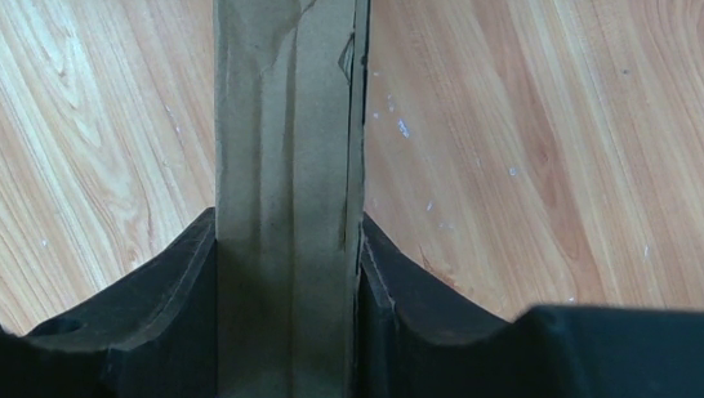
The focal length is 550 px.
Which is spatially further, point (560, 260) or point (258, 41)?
point (560, 260)

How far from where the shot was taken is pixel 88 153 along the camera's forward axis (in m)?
0.24

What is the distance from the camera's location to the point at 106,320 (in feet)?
0.24

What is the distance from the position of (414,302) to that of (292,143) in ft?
0.14

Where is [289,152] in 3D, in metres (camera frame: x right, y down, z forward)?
(-0.013, -0.010, 0.112)

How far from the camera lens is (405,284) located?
0.310 feet

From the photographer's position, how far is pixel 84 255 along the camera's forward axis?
9.72 inches

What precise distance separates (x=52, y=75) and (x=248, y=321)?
0.17m

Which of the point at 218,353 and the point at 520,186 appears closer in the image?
the point at 218,353

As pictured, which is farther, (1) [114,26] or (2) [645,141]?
(2) [645,141]

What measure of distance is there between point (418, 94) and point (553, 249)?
0.10 metres

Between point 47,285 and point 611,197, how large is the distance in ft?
0.87

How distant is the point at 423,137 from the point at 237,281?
0.496ft

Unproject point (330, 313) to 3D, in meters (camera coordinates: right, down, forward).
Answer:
(-0.005, 0.024, 0.120)

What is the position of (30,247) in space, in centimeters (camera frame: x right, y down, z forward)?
(-15.0, 2.3, 24.3)

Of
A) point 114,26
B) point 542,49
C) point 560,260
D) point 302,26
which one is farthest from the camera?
point 560,260

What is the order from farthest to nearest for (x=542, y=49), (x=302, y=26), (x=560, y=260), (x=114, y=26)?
1. (x=560, y=260)
2. (x=542, y=49)
3. (x=114, y=26)
4. (x=302, y=26)

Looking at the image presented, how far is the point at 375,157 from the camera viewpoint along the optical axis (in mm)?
251

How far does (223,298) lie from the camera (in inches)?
4.70

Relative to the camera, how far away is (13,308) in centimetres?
24.9

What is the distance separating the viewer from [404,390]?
0.228ft

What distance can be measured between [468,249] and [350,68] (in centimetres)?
17.3

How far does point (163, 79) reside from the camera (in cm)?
23.2
